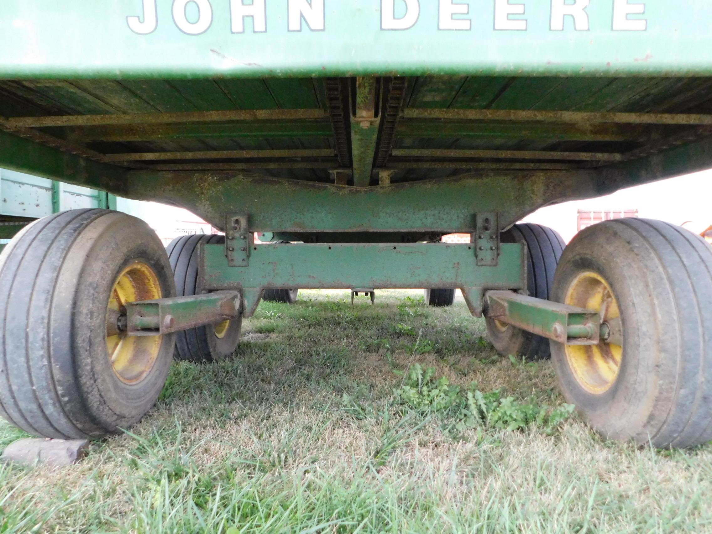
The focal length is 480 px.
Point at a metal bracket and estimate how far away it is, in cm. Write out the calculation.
Position in the image: (545, 318)
Edges: (485, 301), (607, 331)
Span in the image = √((607 - 485)² + (331 - 301)²) = 126 px
True span ≈ 46.2 cm
Distance from the camera = focal length × true span / span in the image = 480 × 46.2 / 126 = 176.0 cm
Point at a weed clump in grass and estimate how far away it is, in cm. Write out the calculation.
Position in the image: (475, 404)
Edges: (397, 389), (561, 423)
Span in the image = √((561 - 397)² + (423 - 389)²) = 167 px
True span ≈ 63.0 cm
Distance from the camera = focal length × true span / span in the image = 480 × 63.0 / 167 = 181.1 cm
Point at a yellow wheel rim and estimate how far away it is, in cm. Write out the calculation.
Position in the image: (604, 353)
Edges: (591, 272), (597, 394)
Span in the image = √((597 - 591)² + (394 - 272)²) = 122 px
True span ≈ 48.4 cm
Distance from the camera = focal length × true span / span in the image = 480 × 48.4 / 122 = 190.4 cm
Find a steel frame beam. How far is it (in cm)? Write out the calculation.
Position in the image: (363, 203)
Edges: (132, 196), (594, 196)
Span in the image = 594 - 132 = 462 px
True span ≈ 222.8 cm
Distance from the camera = focal length × true span / span in the image = 480 × 222.8 / 462 = 231.5 cm
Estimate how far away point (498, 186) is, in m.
2.305
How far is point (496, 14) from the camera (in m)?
1.093
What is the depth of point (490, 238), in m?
2.274
